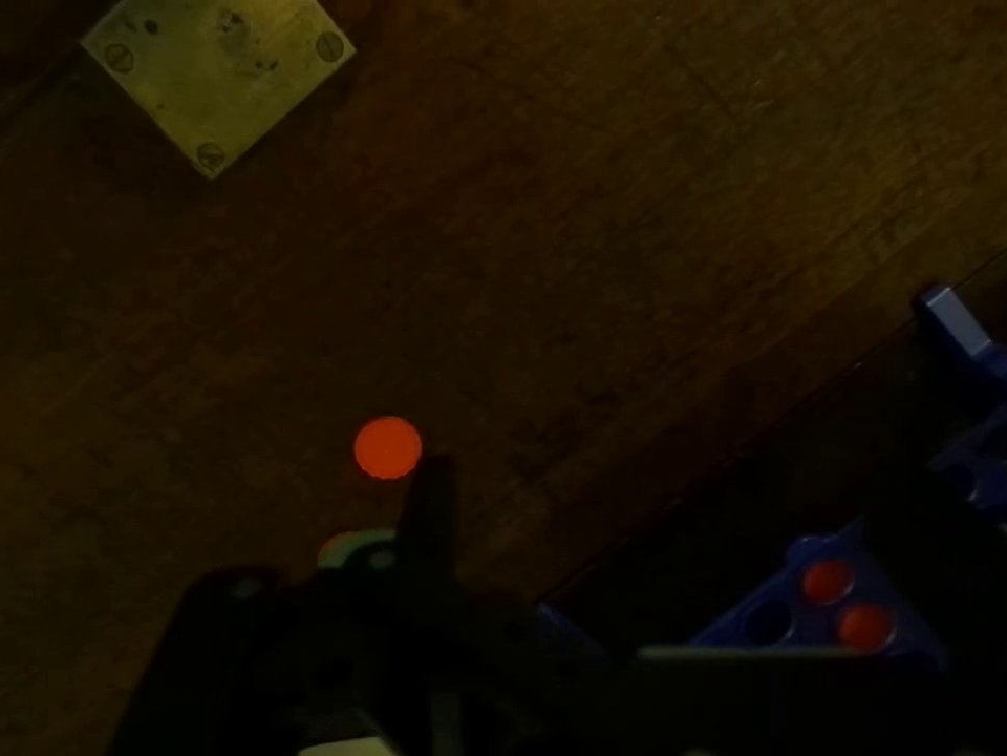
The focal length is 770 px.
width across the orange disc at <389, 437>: 3 cm.
